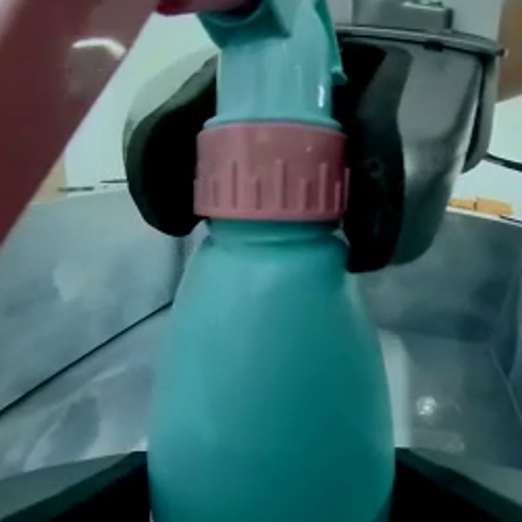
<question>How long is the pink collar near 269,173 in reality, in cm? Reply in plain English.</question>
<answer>From one end to the other, the pink collar near 269,173 is roughly 2.1 centimeters.</answer>
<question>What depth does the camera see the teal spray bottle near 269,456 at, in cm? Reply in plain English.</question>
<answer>The camera sees the teal spray bottle near 269,456 at a depth of 4.3 centimeters.</answer>
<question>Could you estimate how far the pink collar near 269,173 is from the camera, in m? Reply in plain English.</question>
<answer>The camera is separated from the pink collar near 269,173 by 0.040 meters.</answer>
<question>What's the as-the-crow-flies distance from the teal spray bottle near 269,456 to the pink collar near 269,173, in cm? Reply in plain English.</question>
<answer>The teal spray bottle near 269,456 and the pink collar near 269,173 sit about 4.0 centimeters from each other.</answer>
